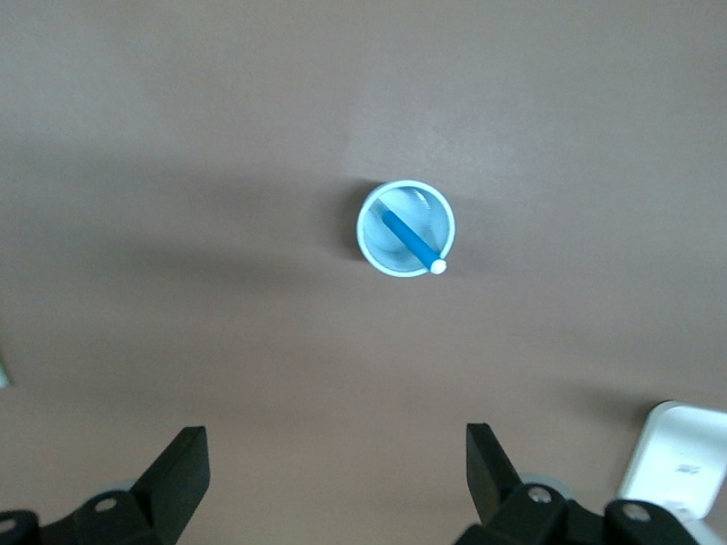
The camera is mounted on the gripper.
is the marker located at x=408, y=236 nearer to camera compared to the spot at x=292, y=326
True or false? true
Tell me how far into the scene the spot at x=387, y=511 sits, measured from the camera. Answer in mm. 587
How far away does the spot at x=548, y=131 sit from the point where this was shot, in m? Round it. 0.48
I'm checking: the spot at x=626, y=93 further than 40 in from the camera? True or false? false
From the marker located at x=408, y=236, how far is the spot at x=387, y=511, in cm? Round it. 39
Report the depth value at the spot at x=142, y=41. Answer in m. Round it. 0.44
